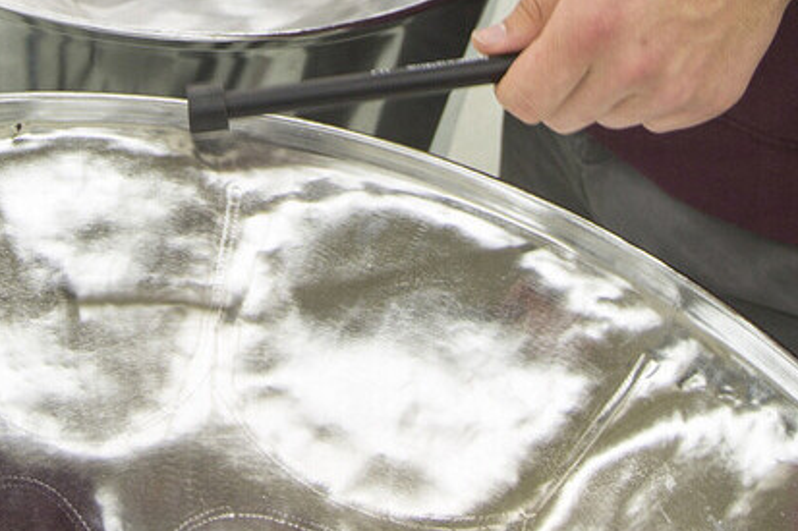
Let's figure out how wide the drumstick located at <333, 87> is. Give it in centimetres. 1.2 centimetres
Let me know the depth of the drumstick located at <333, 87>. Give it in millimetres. 775 millimetres
